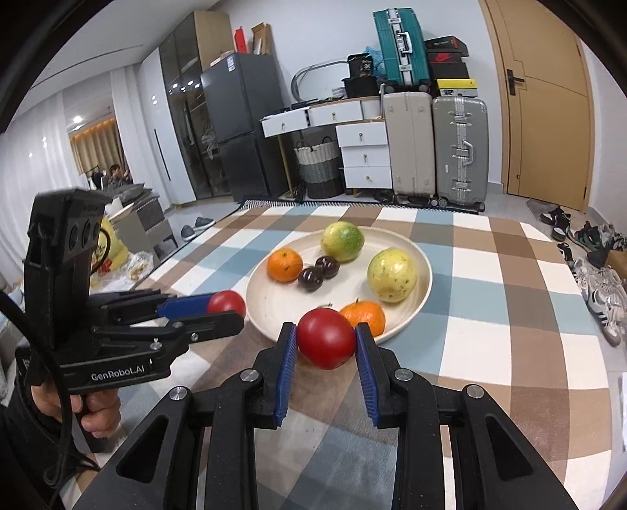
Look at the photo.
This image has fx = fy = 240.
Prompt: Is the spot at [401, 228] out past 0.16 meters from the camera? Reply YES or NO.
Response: YES

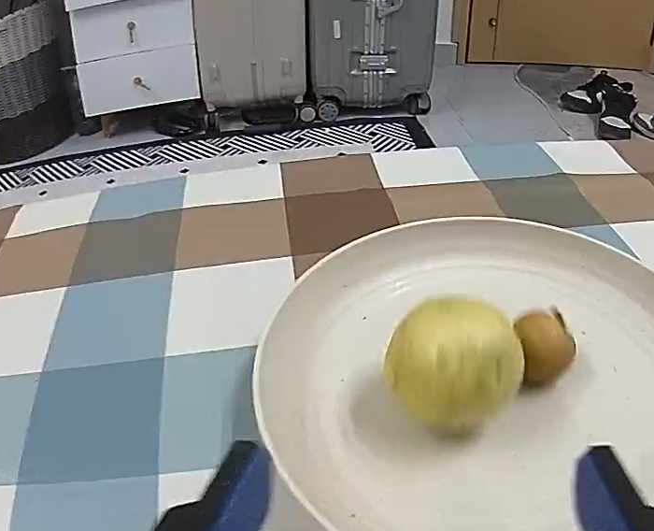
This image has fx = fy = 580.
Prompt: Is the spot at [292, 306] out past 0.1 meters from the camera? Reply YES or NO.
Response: YES

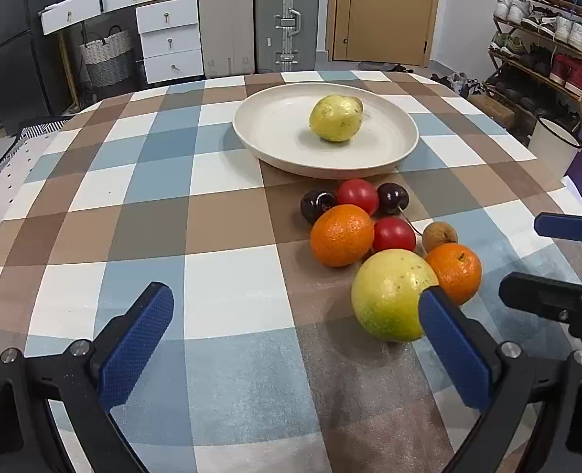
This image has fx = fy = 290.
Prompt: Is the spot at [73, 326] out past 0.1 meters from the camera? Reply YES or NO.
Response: YES

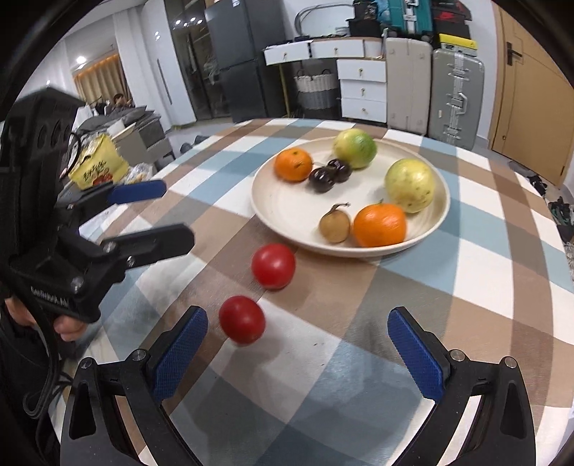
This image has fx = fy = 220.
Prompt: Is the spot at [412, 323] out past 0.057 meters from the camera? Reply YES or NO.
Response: YES

